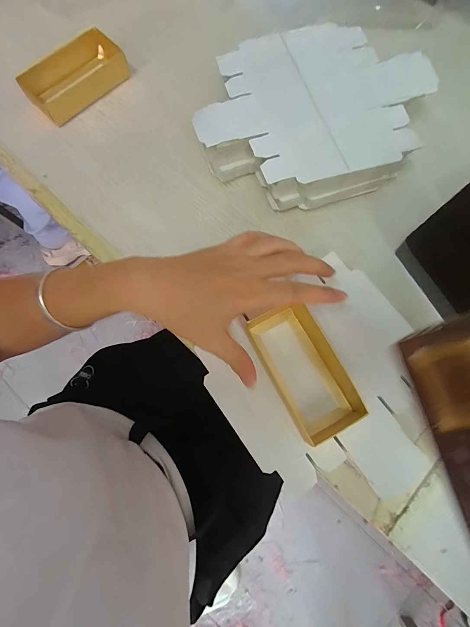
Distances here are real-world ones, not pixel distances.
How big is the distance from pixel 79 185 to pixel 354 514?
104.7 cm

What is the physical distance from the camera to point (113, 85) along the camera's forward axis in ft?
1.29

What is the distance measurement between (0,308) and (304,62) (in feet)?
1.24

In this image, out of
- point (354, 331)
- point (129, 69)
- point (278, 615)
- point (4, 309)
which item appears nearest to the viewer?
point (4, 309)

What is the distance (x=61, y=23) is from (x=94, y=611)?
0.67m

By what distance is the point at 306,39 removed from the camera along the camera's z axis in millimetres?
339

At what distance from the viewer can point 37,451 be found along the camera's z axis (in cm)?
22.7

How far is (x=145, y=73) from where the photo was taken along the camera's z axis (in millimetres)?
393

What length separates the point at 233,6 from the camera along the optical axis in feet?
1.39

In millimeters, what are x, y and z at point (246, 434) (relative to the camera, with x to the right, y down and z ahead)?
(11, 110, 284)

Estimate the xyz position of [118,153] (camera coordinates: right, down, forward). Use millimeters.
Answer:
(-138, -190, 372)

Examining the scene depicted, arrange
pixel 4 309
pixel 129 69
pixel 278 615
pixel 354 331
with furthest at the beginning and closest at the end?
1. pixel 278 615
2. pixel 129 69
3. pixel 354 331
4. pixel 4 309

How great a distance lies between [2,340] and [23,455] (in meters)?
0.11

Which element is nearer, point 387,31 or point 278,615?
point 387,31

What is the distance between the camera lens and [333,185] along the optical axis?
0.32 m

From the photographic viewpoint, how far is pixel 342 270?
1.045ft

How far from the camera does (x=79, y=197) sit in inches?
14.20

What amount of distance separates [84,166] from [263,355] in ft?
1.00

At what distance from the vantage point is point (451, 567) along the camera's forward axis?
269mm

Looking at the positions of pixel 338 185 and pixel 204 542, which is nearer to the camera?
pixel 338 185

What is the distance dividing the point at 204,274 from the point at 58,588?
207mm

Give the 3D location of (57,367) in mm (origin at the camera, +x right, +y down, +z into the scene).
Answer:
(-572, 173, 1008)

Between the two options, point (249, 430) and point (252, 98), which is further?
point (252, 98)
